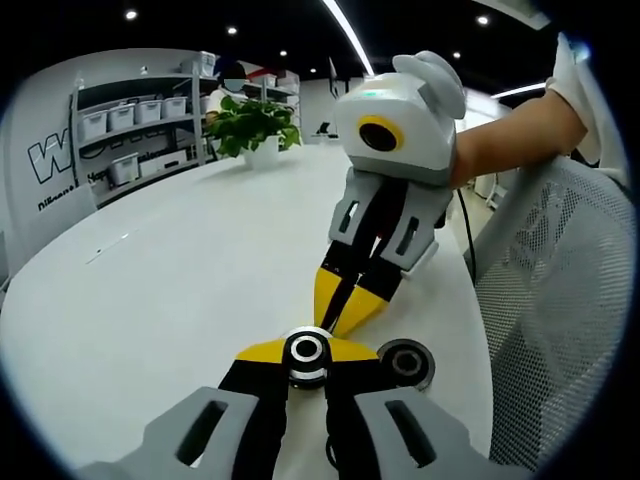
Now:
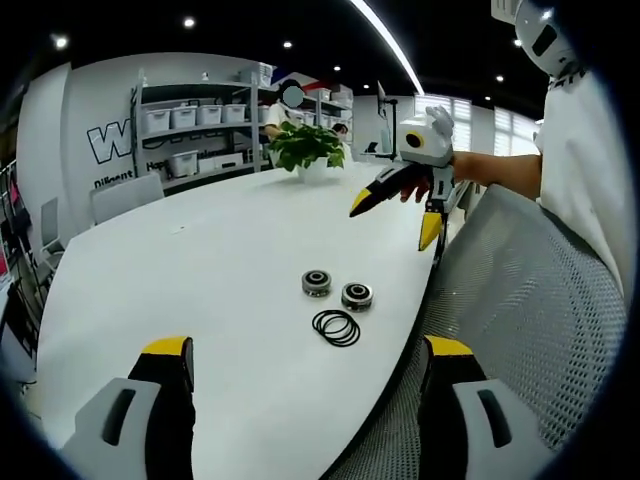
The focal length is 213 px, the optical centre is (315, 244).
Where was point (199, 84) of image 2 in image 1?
[137, 79]
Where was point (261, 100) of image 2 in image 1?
[203, 92]
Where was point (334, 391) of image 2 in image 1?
out of view
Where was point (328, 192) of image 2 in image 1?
[284, 176]
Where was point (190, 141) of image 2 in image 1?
[131, 144]
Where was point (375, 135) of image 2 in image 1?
[326, 115]
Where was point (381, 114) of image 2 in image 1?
[333, 92]
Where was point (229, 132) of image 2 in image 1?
[171, 129]
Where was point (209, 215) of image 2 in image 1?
[133, 227]
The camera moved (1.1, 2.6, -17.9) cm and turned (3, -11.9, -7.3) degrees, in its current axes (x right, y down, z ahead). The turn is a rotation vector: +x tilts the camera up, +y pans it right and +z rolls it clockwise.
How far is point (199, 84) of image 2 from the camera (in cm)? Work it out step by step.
In image 1: (137, 79)
Lens distortion: too large to triangulate
Estimated depth: about 151.9 cm
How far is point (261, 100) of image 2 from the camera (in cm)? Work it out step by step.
In image 1: (203, 92)
Lens distortion: too large to triangulate
Estimated depth: about 258.5 cm
